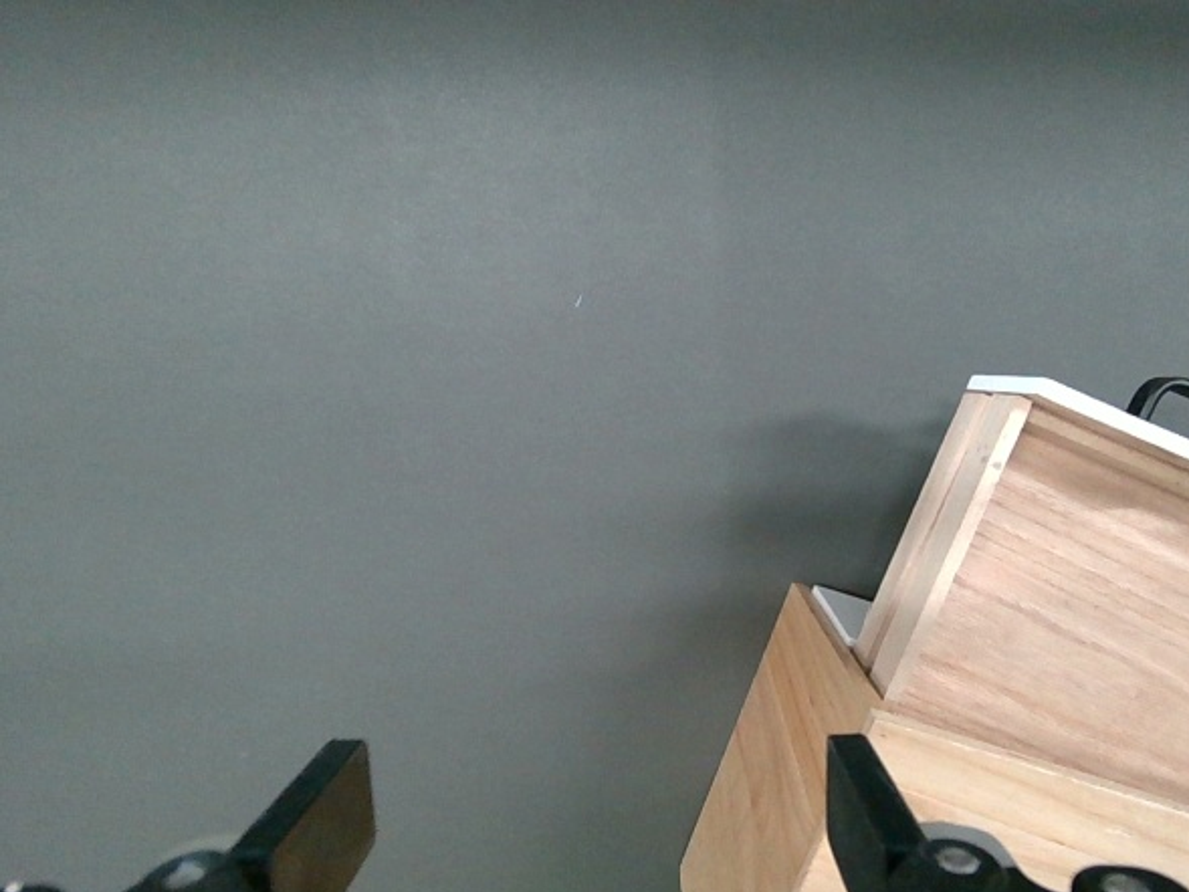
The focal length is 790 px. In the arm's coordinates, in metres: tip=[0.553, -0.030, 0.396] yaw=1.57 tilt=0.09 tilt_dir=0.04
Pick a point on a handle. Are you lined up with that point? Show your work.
Handle: at (1155, 388)
Spot straight below the gripper: (635, 477)
Gap right in the picture ≈ 0.280 m
Gap up in the picture ≈ 0.066 m
Picture right, in the arm's axes = (cos(yaw), sin(yaw)) = (cos(1.57), sin(1.57)) = (0.001, 1.000)
Picture up, in the arm's axes = (-sin(yaw), cos(yaw)) = (-1.000, 0.001)
Move = gap right × picture right + gap up × picture up = 0.280 × (0.001, 1.000) + 0.066 × (-1.000, 0.001) = (-0.066, 0.280) m
New position = tip + move = (0.553, -0.030) + (-0.066, 0.280) = (0.487, 0.250) m
Distance to move = √((-0.066)² + 0.280²) = 0.288 m
Lined up (within 0.02 m)? 0.288 ≥ 0.02, so no
